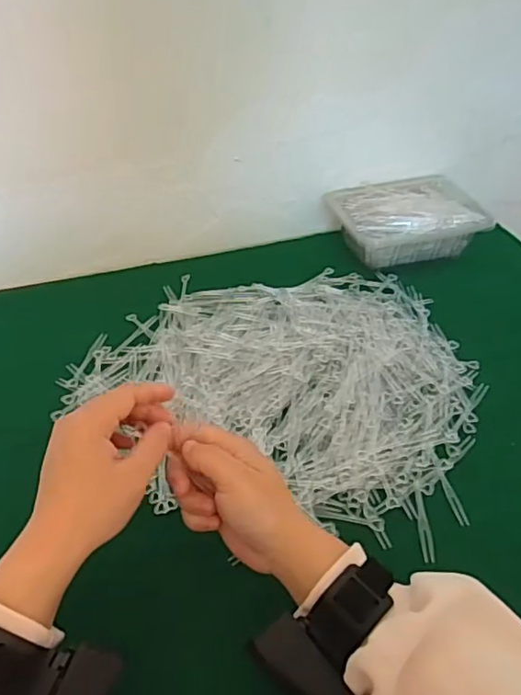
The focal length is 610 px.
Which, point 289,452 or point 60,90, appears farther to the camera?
point 60,90

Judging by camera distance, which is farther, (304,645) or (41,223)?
(41,223)

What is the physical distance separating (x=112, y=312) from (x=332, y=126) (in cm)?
33.7

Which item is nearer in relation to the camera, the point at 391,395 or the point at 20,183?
the point at 391,395

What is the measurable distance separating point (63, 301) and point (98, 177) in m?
0.149

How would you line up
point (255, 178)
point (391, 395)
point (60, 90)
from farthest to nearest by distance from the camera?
point (255, 178) > point (60, 90) > point (391, 395)

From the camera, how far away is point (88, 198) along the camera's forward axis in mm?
727

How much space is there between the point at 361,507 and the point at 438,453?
93mm

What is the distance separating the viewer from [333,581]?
14.63 inches

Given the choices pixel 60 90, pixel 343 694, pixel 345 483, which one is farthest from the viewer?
pixel 60 90

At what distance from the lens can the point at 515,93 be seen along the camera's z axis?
2.617 ft

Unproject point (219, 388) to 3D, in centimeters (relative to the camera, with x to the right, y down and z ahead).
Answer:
(-4.0, 4.0, 58.6)

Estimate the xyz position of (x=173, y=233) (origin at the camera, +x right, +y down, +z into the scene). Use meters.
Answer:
(-0.110, -0.142, 0.771)

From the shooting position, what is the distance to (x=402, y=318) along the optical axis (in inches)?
26.40

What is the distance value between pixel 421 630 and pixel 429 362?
0.323m

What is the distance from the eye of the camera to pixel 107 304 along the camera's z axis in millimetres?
710

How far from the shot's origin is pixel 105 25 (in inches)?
25.40

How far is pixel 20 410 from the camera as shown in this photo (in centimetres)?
57.7

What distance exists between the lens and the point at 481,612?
35.0cm

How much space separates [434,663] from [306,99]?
58.9 cm

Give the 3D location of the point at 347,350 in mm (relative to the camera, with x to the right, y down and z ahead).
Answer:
(89, 4, 624)

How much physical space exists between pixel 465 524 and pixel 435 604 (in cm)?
15.3

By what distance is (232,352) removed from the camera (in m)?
0.620
